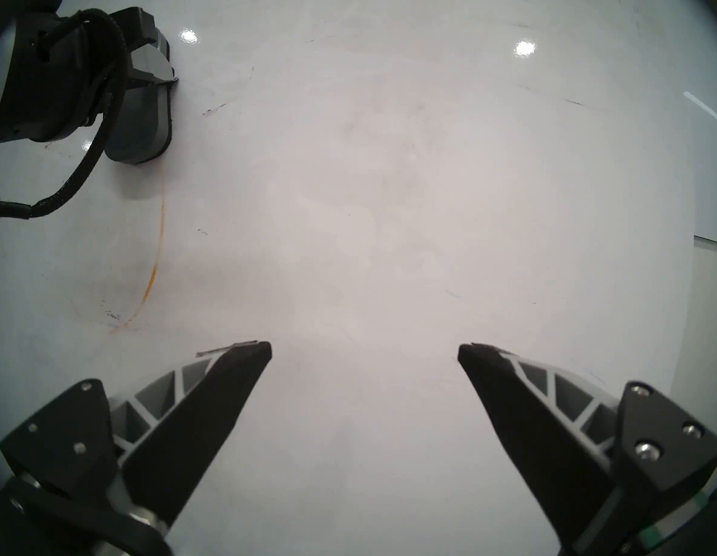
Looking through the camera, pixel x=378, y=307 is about 22.1cm away.
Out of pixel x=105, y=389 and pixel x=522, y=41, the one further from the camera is pixel x=105, y=389.
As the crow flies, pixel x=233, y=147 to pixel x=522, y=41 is 24.8cm.
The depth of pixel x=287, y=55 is 21.0cm.
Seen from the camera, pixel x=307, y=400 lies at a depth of 23.0cm.
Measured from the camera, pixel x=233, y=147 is 21.8cm away.
